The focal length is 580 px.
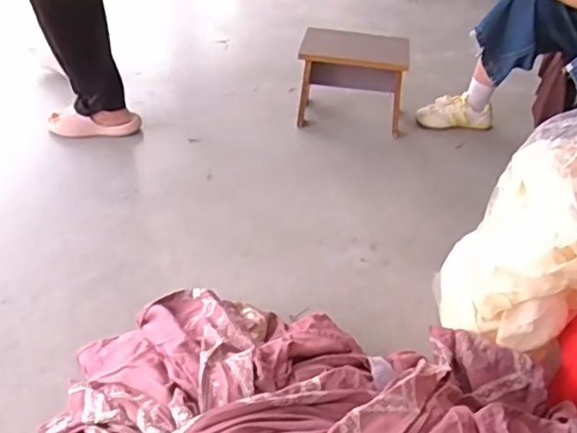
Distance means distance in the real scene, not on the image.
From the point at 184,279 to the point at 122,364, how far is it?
30.9 centimetres

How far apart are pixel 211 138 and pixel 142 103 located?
32.5 cm

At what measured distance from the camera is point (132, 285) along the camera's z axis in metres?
1.16

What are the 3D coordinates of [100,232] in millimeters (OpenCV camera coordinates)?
(-406, 36, 1272)

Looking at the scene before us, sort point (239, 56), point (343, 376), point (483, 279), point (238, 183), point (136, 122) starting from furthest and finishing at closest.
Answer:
point (239, 56)
point (136, 122)
point (238, 183)
point (483, 279)
point (343, 376)

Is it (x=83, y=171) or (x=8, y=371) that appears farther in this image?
(x=83, y=171)

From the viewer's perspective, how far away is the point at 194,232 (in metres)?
1.26

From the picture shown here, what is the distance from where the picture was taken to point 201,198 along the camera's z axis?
4.466 ft

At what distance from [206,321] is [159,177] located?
689 mm

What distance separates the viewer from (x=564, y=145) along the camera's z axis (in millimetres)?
843

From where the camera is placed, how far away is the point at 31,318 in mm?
1070

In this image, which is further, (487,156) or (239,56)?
(239,56)

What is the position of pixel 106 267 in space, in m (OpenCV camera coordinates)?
(-0.367, 0.103, 1.190)

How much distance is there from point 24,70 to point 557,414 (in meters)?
1.82

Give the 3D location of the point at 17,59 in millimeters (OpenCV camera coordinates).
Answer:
(-926, -536, 2025)

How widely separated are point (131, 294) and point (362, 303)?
17.86 inches

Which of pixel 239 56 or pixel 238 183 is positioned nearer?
pixel 238 183

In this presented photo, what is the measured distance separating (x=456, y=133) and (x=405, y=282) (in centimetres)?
64.3

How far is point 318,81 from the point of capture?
1601 mm

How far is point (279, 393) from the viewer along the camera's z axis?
0.68 metres

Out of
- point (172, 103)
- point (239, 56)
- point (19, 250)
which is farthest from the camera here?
point (239, 56)

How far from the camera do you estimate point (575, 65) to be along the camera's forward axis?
127.2 centimetres

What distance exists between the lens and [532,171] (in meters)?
0.86
